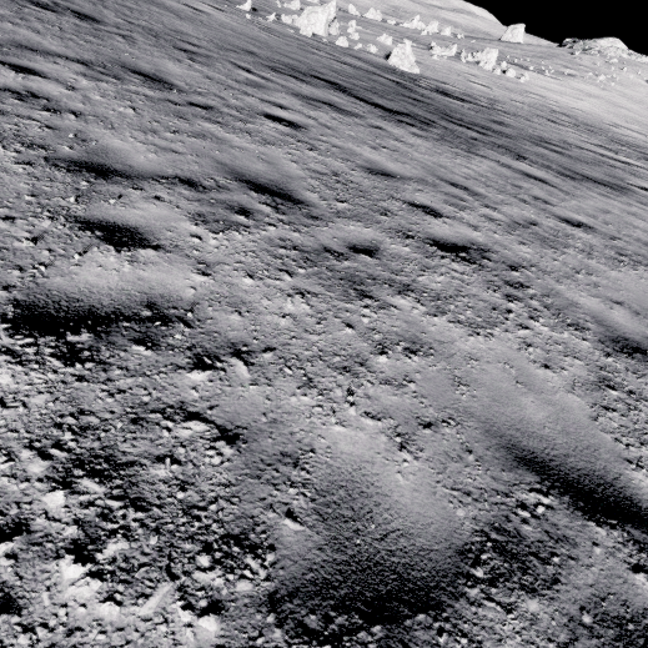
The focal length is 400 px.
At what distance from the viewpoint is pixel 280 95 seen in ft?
27.2

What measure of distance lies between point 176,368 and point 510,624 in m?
2.09

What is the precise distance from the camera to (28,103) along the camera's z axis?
4.45 metres

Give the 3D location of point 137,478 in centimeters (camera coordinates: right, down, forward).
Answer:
(-85, 70, 188)

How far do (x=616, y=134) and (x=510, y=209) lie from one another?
81.3ft

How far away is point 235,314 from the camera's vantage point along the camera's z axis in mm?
2875

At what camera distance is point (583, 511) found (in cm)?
249

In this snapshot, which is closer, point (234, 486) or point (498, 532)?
point (234, 486)

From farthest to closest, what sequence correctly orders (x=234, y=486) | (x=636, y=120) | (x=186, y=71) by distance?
(x=636, y=120) > (x=186, y=71) > (x=234, y=486)

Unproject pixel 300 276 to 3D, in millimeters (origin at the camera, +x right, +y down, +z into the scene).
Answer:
(-206, -425, 3468)

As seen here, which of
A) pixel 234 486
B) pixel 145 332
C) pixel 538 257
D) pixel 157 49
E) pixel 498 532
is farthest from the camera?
pixel 157 49

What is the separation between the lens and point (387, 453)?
93.7 inches

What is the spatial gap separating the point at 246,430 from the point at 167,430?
0.40 metres

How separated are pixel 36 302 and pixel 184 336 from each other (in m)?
0.88

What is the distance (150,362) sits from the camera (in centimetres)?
236

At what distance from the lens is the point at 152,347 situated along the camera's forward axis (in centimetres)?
244

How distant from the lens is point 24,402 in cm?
198

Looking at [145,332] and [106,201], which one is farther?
[106,201]

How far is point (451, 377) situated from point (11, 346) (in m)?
2.80

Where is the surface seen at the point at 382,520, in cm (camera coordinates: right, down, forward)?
(30, 98, 208)

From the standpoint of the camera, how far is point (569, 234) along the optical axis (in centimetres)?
689

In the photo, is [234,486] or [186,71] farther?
[186,71]

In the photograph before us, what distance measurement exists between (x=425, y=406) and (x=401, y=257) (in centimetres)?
202
